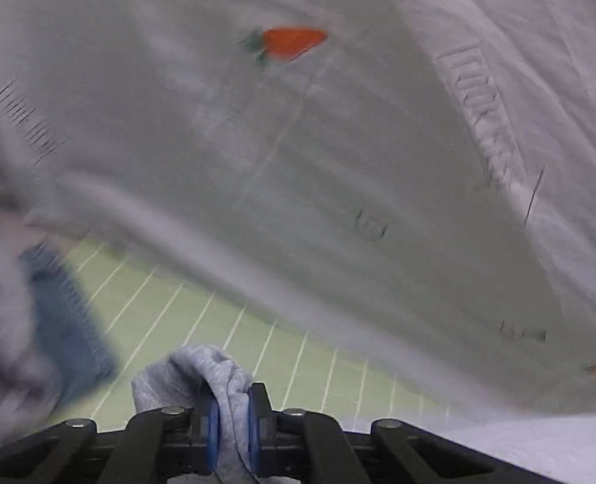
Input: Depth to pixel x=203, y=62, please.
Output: 36.4 centimeters
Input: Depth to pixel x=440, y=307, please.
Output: 43.6 centimeters
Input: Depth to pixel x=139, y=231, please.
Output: 48.0 centimeters
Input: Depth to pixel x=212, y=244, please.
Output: 47.7 centimeters
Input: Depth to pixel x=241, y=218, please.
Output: 44.9 centimeters
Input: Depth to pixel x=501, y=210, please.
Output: 34.3 centimeters
